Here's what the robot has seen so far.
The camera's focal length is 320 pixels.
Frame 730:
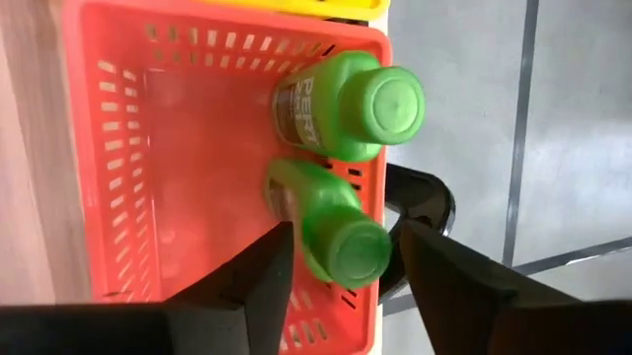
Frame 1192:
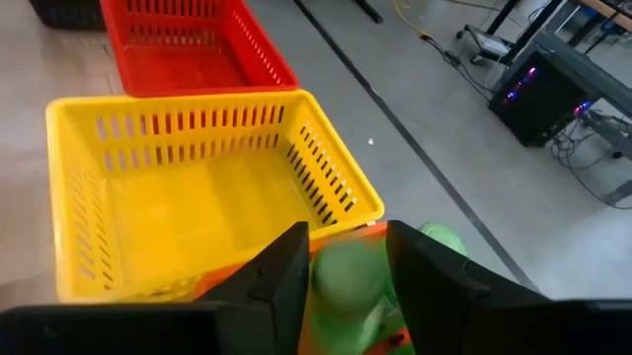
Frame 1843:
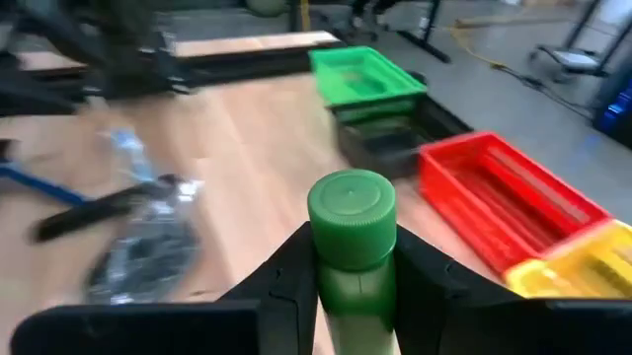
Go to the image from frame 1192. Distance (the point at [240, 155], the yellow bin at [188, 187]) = 4.6 cm
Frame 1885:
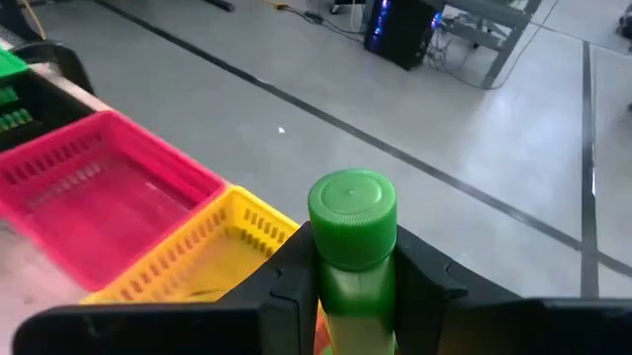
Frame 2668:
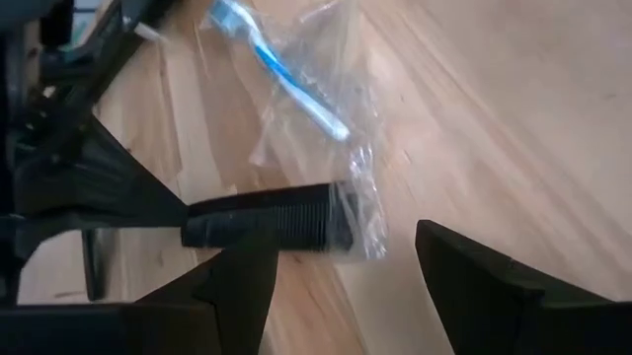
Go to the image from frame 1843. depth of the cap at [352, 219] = 7.3 cm
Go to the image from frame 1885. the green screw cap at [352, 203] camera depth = 7.7 cm
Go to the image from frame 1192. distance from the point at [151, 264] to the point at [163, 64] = 19.3 cm
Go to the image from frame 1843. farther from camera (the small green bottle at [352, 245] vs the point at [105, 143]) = The point at [105, 143]
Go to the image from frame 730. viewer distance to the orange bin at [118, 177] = 12.1 cm
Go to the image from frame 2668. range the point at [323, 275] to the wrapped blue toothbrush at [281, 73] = 11.3 cm
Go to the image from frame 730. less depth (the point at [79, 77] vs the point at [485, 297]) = The point at [485, 297]
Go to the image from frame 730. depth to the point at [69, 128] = 14.3 cm
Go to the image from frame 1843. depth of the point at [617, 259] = 29.0 cm
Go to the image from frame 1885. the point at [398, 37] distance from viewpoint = 252.8 cm
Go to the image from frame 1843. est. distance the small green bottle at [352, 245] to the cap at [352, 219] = 0.7 cm
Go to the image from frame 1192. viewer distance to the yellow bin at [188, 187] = 21.6 cm
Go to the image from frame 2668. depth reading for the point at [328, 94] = 15.8 cm
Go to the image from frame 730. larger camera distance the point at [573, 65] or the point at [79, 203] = The point at [573, 65]
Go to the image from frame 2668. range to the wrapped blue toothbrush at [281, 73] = 18.1 cm
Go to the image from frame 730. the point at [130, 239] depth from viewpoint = 13.2 cm
